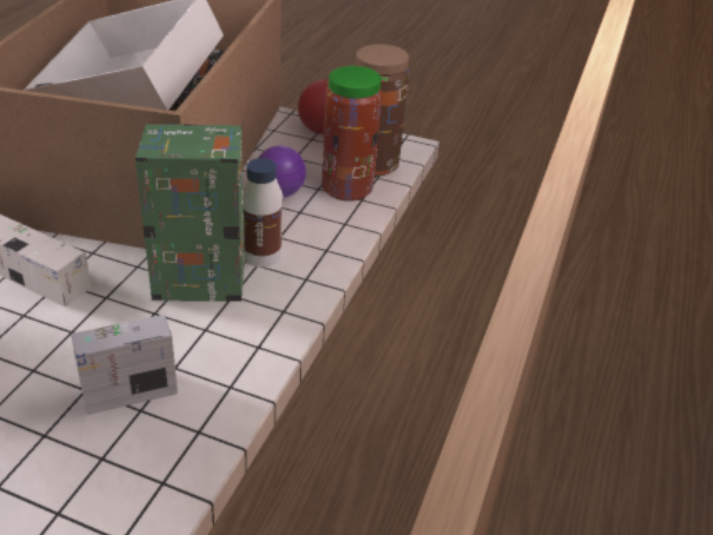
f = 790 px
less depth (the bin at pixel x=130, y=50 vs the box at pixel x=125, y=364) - The box
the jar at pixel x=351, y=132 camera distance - 903 mm
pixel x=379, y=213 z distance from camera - 949 mm
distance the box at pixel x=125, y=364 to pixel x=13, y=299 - 207 mm
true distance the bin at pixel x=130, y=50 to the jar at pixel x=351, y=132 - 336 mm
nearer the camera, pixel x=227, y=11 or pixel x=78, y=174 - Pixel x=78, y=174
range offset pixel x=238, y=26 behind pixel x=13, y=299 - 306 mm
